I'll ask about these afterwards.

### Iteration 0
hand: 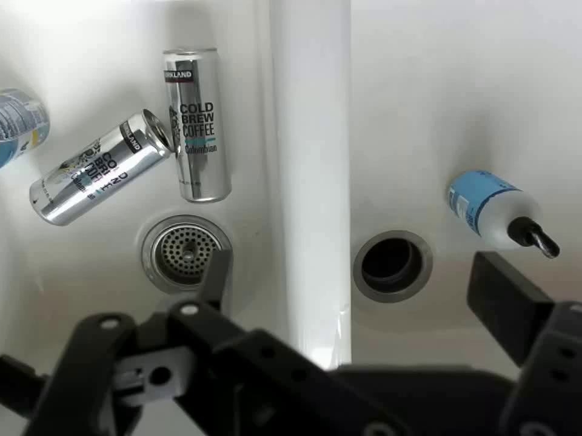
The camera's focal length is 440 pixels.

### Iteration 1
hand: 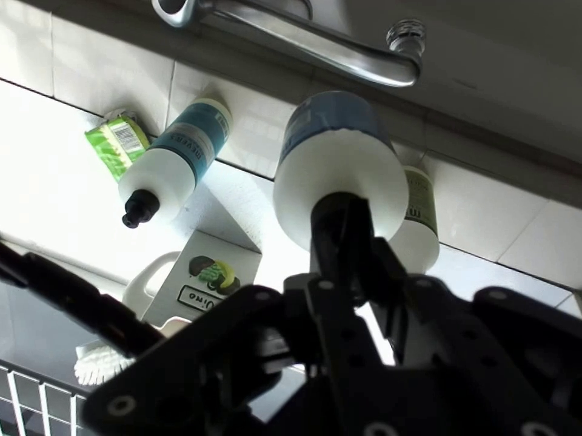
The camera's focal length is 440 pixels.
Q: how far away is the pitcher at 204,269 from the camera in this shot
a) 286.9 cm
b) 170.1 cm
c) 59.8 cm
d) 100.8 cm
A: c
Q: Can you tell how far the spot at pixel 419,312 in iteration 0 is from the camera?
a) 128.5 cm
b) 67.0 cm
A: b
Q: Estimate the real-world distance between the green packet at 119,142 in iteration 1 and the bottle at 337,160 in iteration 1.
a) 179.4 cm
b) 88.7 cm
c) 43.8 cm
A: c
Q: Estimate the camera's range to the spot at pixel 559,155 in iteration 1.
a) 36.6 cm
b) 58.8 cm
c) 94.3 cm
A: b
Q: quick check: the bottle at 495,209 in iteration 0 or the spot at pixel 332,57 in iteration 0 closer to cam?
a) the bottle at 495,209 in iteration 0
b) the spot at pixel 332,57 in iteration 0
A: b
